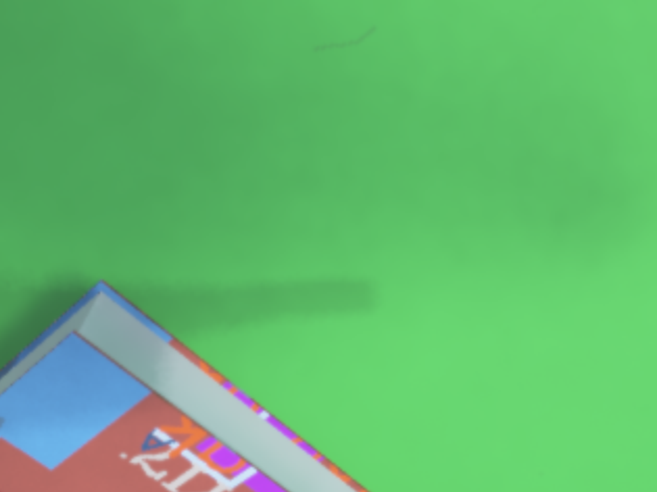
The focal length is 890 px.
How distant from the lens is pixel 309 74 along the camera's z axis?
16.9 cm

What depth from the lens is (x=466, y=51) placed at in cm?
16.4

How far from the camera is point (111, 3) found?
0.547 feet

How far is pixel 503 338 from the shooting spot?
19.6cm

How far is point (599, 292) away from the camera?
0.187m

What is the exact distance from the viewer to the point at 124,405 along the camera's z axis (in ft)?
0.622

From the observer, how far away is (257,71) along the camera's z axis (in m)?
0.170
